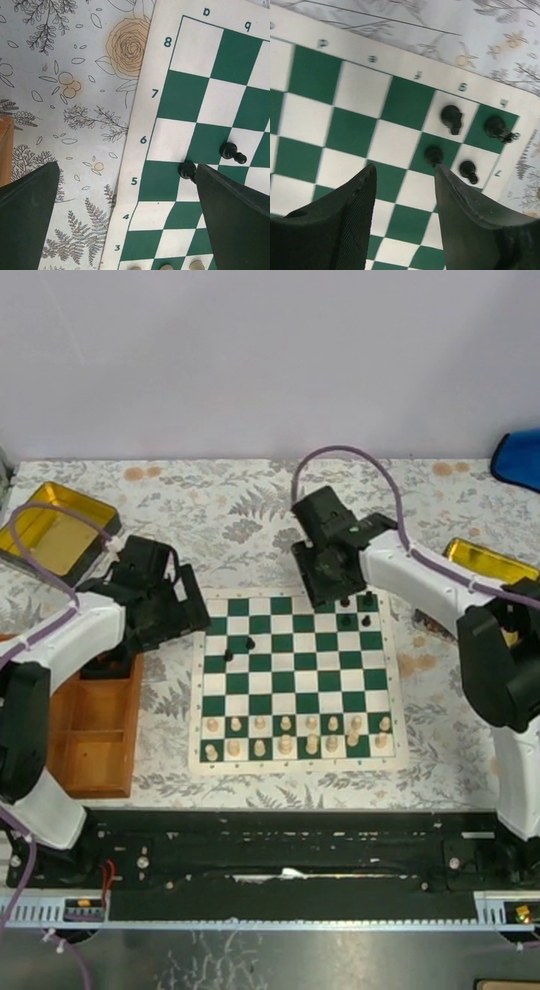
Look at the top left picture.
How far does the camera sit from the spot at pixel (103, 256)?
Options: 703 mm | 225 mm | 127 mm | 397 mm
225 mm
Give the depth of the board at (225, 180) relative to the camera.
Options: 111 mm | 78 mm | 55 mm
111 mm
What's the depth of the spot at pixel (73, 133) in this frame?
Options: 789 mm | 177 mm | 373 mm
177 mm
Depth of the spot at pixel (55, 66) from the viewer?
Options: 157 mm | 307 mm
157 mm
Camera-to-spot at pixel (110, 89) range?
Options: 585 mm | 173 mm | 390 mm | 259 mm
173 mm
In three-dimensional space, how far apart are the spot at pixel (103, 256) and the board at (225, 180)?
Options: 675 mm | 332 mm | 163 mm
163 mm
